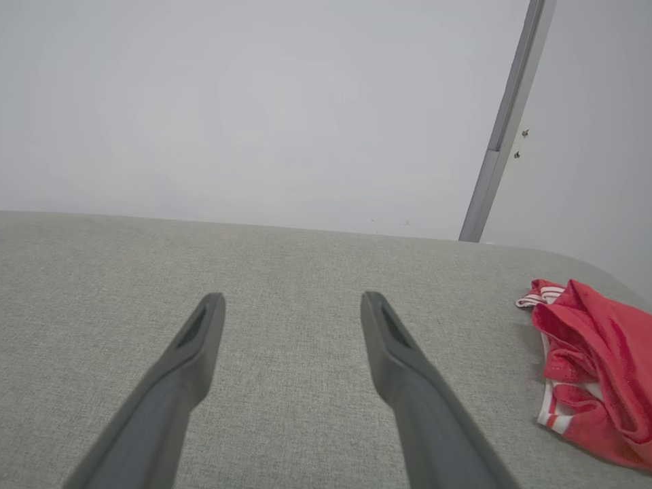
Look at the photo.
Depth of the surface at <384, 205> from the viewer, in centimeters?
66.0 cm
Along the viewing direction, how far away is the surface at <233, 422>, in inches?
8.2 in
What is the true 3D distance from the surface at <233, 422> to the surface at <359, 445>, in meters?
0.079 m
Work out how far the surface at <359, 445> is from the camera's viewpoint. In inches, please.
8.1 in
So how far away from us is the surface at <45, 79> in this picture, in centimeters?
53.8 cm
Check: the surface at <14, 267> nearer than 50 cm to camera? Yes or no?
Yes
